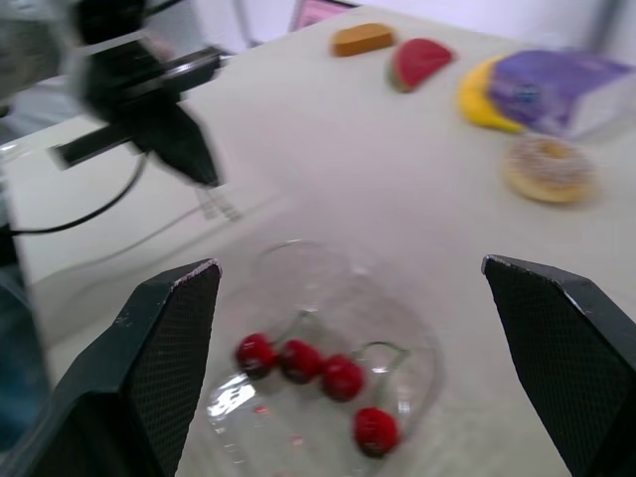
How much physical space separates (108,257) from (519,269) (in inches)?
16.49

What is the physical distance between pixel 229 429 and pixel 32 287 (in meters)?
0.277

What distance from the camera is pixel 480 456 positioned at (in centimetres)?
23.3

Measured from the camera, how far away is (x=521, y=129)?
18.10 inches

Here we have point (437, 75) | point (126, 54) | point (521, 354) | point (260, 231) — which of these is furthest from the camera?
point (437, 75)

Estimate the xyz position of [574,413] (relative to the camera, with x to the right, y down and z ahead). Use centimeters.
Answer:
(4.5, 3.0, 6.8)

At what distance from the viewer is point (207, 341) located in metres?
0.090

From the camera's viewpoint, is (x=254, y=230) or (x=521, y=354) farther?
(x=254, y=230)

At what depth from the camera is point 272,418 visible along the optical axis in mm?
271

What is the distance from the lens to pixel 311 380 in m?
0.279

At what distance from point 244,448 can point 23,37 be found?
31.3 cm

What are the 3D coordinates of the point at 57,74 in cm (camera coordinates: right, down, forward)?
(-19.0, -12.1, 27.9)

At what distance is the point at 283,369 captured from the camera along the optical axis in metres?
0.284

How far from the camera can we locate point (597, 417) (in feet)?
0.206

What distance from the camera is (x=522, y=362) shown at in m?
0.085

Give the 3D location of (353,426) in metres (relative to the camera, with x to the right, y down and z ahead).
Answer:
(0.021, 0.118, 0.248)

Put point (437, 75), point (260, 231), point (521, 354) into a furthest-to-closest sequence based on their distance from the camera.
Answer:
point (437, 75) > point (260, 231) > point (521, 354)

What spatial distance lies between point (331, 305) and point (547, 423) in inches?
9.98

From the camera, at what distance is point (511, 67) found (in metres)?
0.468

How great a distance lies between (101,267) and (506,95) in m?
0.499

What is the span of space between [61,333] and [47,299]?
0.053 metres

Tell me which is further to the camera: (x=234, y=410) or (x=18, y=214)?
(x=18, y=214)

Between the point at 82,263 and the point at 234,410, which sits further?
the point at 82,263
